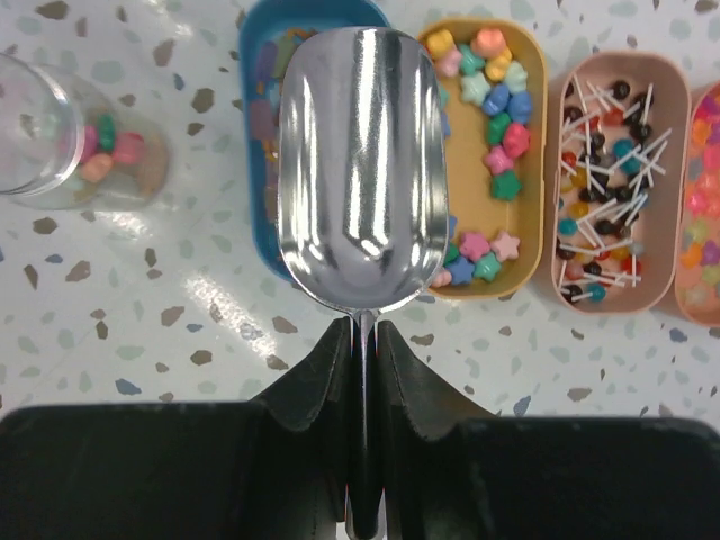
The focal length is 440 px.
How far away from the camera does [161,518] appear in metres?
0.03

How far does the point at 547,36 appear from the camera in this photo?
0.34m

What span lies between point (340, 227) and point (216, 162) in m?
0.24

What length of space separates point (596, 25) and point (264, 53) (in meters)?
0.26

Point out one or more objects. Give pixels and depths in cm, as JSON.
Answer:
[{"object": "silver scoop", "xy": [360, 169], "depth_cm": 12.1}, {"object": "blue tin", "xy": [261, 135], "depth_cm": 31.5}]

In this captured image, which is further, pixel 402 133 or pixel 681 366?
pixel 681 366

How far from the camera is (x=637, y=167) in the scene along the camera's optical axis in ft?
1.13

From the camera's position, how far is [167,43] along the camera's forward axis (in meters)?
0.31

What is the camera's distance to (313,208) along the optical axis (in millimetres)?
123

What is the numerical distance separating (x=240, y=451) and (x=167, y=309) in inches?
13.16

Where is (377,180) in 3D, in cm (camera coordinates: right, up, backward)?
(0.2, 2.6, -12.1)

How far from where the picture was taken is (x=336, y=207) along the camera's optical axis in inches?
4.78

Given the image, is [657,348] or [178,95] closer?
[178,95]

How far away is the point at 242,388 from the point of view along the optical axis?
0.35m

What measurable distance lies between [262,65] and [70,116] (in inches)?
5.61

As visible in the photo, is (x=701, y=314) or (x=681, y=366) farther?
(x=681, y=366)

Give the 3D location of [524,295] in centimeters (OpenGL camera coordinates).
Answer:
(13.0, -1.5, -36.8)

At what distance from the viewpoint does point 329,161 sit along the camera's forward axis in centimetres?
12.1
